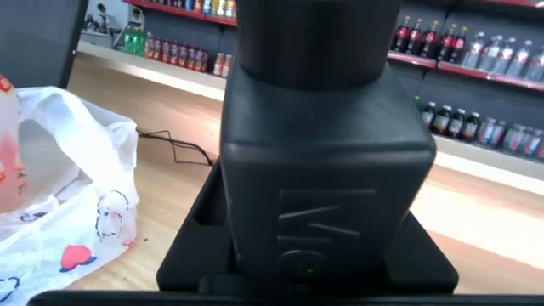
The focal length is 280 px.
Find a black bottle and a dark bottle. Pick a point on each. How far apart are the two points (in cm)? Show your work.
Black bottle: pixel (467, 136), depth ≈ 171.2 cm
Dark bottle: pixel (446, 42), depth ≈ 164.8 cm
Gap across the image ≈ 58.8 cm
Depth gap = 171.2 - 164.8 = 6.4 cm
Total distance = sqrt(gap across the image^2 + depth gap^2) = sqrt(58.8^2 + 6.4^2) = 59.1 cm
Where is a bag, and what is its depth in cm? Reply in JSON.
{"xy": [70, 232], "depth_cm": 29.6}
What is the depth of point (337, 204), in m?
0.053
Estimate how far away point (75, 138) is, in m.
0.396
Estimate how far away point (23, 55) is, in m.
0.510
